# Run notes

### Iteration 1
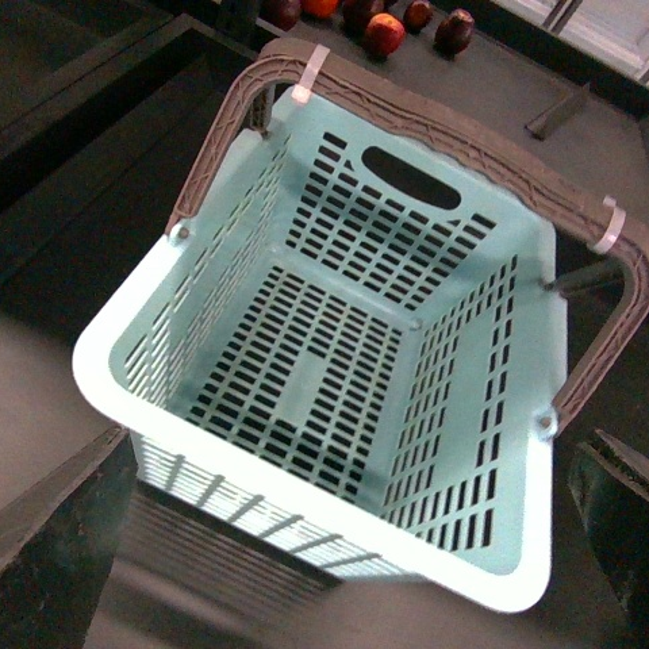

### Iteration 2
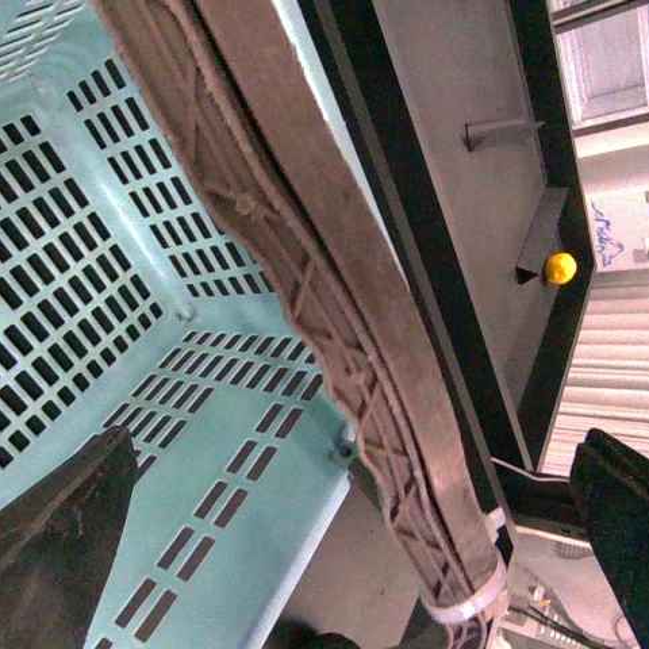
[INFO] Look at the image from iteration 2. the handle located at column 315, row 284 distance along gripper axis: 1.5 cm
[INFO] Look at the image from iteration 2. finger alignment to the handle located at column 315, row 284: 0.6 cm left, then 2.6 cm up
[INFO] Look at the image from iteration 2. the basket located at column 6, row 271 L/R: Left
